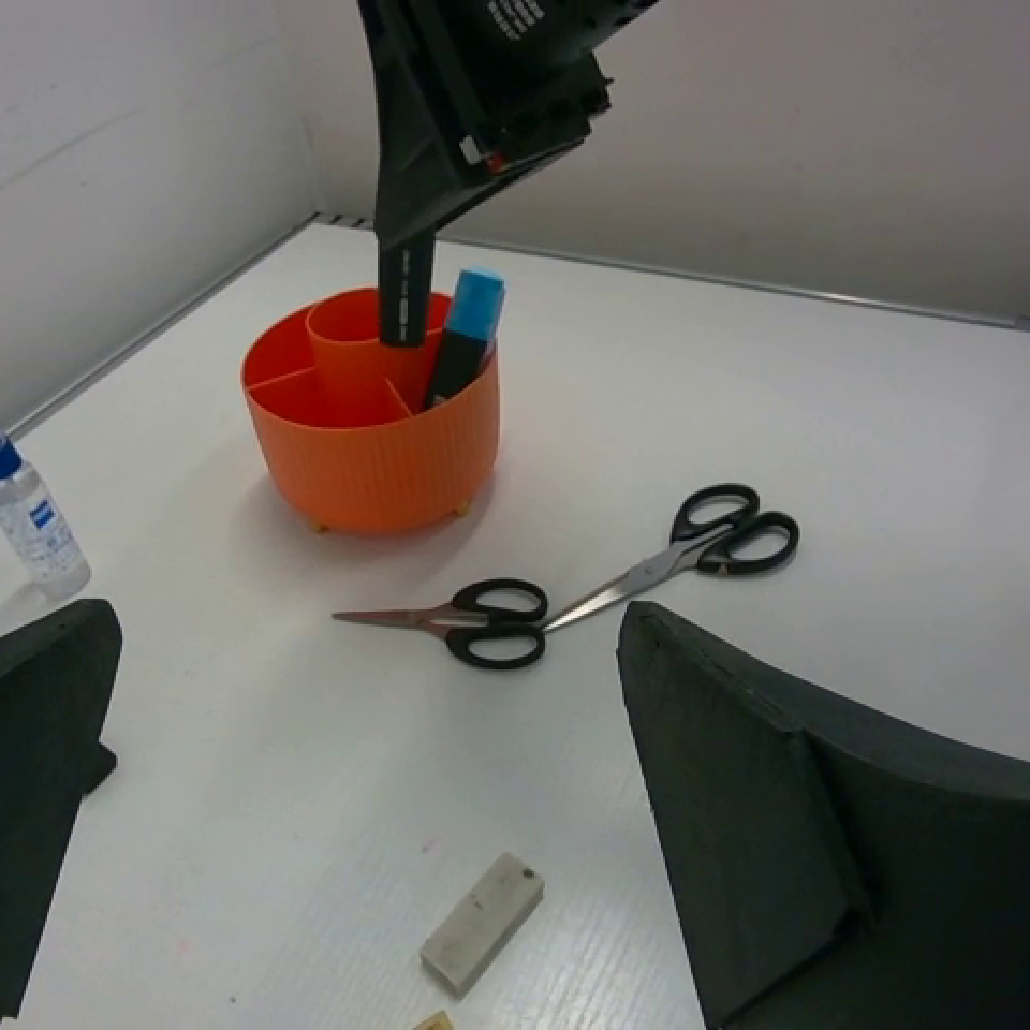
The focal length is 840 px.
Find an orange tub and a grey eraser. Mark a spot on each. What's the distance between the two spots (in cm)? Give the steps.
Orange tub: at (363, 462), depth ~ 43.9 cm
Grey eraser: at (464, 945), depth ~ 32.0 cm
Difference across the image ~ 19.9 cm
Depth difference = 43.9 - 32.0 = 11.9 cm
Distance = sqrt(difference across the image**2 + depth difference**2) = sqrt(19.9**2 + 11.9**2) = 23.2 cm
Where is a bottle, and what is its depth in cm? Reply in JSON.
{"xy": [16, 494], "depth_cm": 45.0}
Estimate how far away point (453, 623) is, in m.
0.45
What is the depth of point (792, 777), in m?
0.09
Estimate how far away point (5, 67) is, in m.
0.61
